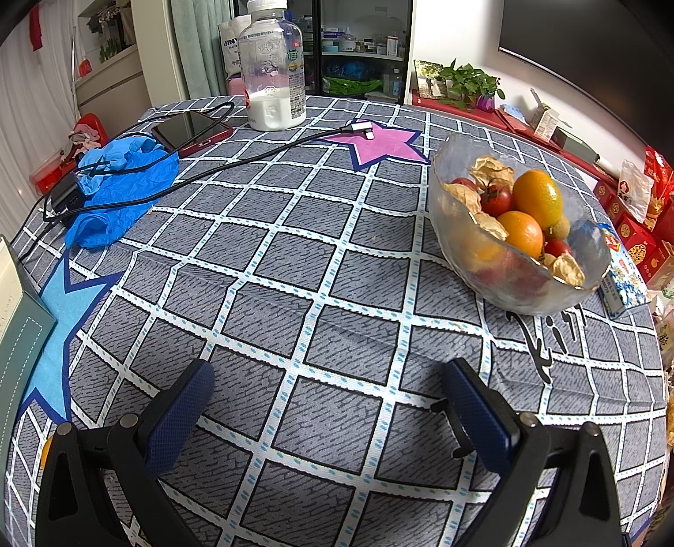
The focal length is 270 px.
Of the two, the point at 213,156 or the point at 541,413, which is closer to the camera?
the point at 541,413

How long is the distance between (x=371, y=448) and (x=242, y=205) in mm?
170

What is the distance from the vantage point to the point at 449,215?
0.11 m

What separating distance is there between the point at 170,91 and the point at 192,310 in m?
1.99

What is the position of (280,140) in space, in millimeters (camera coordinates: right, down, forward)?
(-57, -138, 252)

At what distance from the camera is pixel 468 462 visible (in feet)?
0.28

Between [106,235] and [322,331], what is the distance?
185 millimetres

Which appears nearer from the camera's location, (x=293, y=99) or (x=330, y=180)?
(x=330, y=180)

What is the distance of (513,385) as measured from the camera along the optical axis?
107mm

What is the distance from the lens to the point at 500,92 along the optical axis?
1.12m

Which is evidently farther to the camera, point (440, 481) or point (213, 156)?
point (213, 156)

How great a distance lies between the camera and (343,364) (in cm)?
11.4

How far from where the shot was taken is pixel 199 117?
299 mm

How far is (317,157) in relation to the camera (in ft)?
0.74

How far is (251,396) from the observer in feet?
0.34

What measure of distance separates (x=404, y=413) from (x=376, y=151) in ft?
0.72

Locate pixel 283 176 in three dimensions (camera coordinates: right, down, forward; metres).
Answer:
(-0.042, -0.078, 0.205)

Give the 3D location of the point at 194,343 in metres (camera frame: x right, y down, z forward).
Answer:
(-0.070, 0.034, 0.117)

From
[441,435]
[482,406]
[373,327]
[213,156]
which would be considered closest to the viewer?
[482,406]

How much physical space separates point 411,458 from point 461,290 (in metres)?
0.09

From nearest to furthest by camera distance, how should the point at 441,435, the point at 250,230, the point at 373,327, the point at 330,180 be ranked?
the point at 441,435 → the point at 373,327 → the point at 250,230 → the point at 330,180

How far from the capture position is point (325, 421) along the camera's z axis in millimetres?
99

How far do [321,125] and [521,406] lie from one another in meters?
0.32
